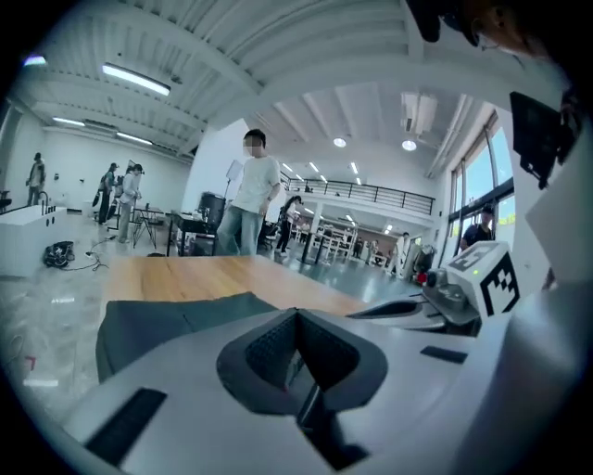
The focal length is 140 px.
Operator: From where this photo was taken, how far away is point (311, 110), in m? No need to be exact.
Robot: 4.7
Operator: Which sits further from the lens, point (261, 295) or point (414, 221)?
Robot: point (414, 221)
Operator: Is the camera closer to point (294, 139) than to point (384, 196)? Yes or no?
Robot: no
Operator: Say the depth of point (199, 166). [m] No need to be exact.
Robot: 2.5
Operator: Estimate depth: point (354, 124). [m] No need to be exact.
Robot: 4.8
